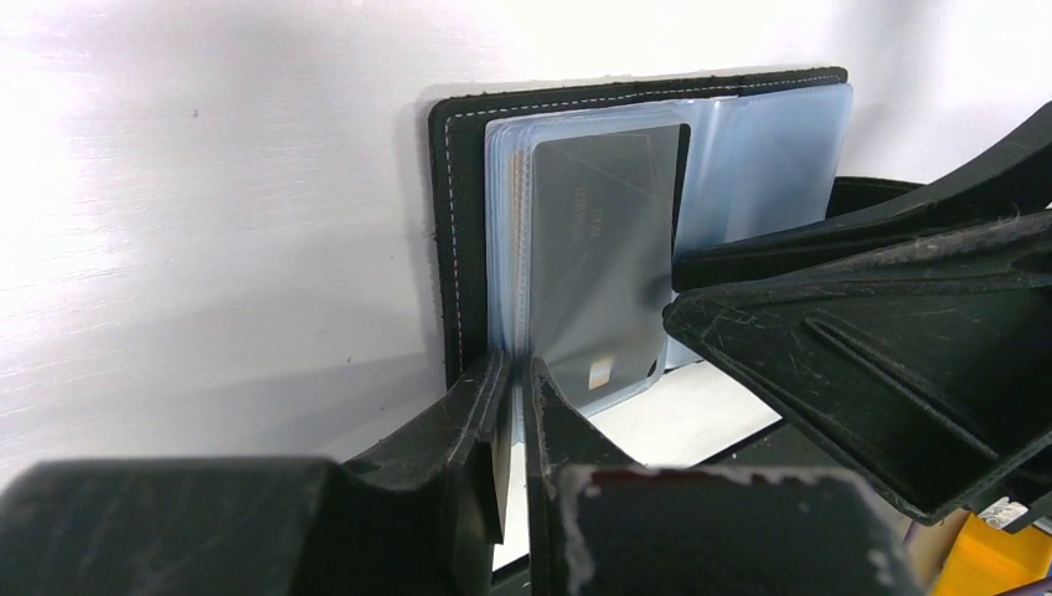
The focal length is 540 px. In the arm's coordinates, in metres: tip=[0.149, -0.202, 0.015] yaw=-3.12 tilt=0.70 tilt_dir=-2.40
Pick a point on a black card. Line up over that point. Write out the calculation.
Black card: at (604, 174)
Spot straight below the gripper: (497, 347)
Error right in the picture ~ 0.028 m
Error up in the picture ~ 0.049 m
Picture right, in the arm's axes = (cos(yaw), sin(yaw)) = (cos(-3.12), sin(-3.12)) = (-1.000, -0.022)
Picture up, in the arm's axes = (-sin(yaw), cos(yaw)) = (0.022, -1.000)
Move = error right * picture right + error up * picture up = 0.028 * (-1.000, -0.022) + 0.049 * (0.022, -1.000) = (-0.027, -0.050) m
Goal = tip + move = (0.149, -0.202) + (-0.027, -0.050) = (0.122, -0.252) m
Distance to move = sqrt((-0.027)**2 + (-0.050)**2) = 0.057 m
Lined up to begin with (within 0.02 m)? 0.057 >= 0.02, so no
